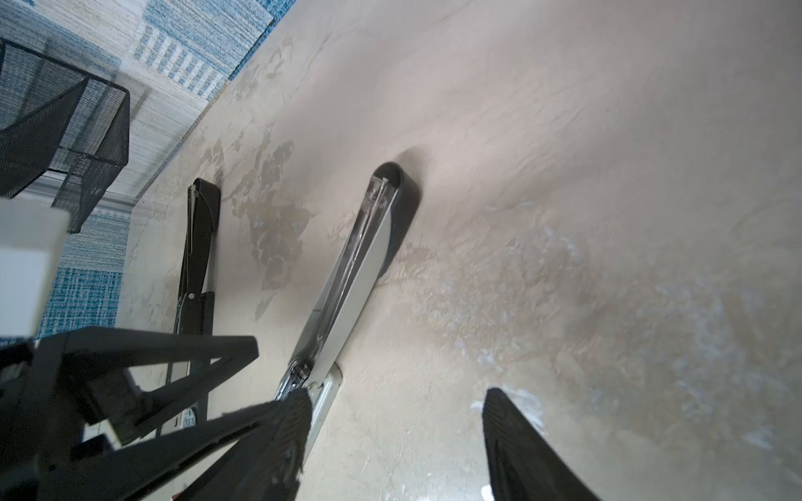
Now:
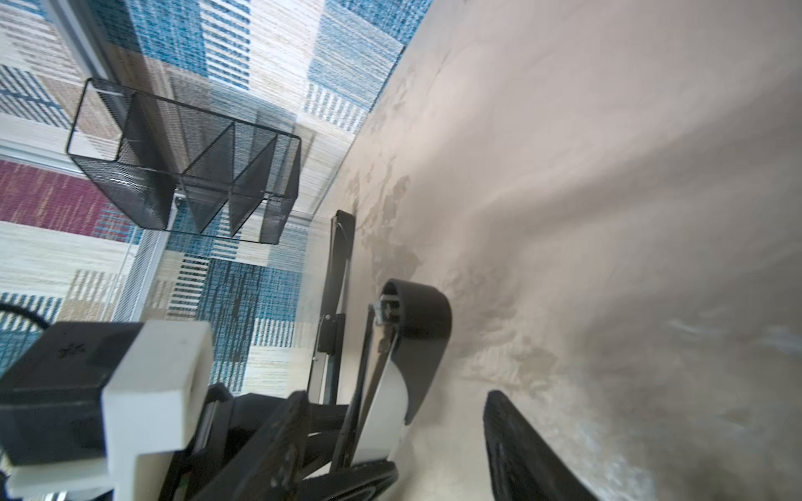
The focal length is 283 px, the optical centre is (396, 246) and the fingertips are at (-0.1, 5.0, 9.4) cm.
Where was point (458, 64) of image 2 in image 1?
[342, 45]
